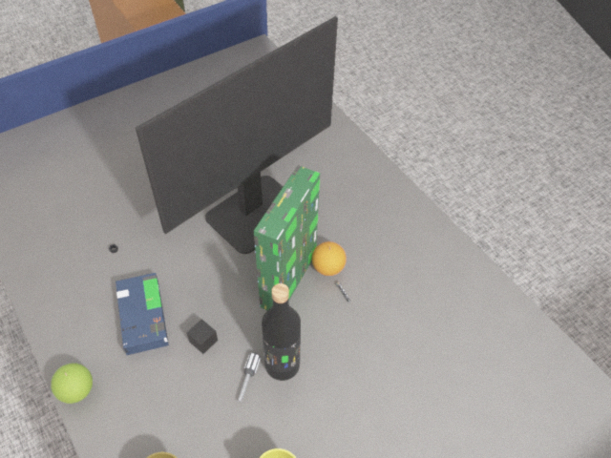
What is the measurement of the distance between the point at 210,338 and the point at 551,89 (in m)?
2.322

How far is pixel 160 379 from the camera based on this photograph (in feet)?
4.402

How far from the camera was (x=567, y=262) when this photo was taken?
2394 millimetres

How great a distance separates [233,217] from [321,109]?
0.348m

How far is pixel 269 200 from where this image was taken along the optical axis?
1.633 metres

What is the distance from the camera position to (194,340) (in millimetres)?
1355

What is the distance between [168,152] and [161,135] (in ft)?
0.166

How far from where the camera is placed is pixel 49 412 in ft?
6.590

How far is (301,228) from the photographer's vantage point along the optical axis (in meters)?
1.332

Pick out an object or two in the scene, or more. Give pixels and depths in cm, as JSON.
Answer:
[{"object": "screwdriver", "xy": [249, 371], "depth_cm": 133.0}, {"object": "block", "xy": [202, 336], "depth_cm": 135.5}]

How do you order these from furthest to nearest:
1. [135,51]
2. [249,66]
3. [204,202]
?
[135,51] → [204,202] → [249,66]

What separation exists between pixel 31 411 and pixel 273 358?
1.143m

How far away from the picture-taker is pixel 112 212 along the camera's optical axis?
1614 mm

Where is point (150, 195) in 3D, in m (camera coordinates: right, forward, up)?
(-0.406, 1.651, 0.089)

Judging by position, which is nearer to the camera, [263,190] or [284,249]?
[284,249]

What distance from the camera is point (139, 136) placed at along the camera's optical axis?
1153mm

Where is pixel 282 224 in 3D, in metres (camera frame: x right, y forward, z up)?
(-0.045, 1.227, 0.008)

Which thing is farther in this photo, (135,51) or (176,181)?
(135,51)
